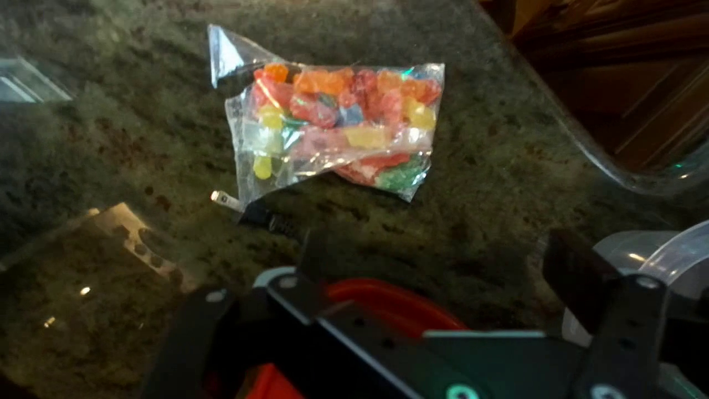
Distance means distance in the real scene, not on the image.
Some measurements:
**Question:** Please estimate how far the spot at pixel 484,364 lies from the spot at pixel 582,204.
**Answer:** around 23.5 centimeters

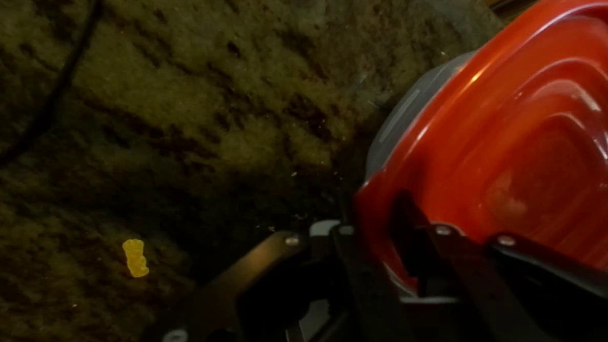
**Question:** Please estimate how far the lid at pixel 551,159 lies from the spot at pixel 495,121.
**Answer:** around 5.0 centimeters

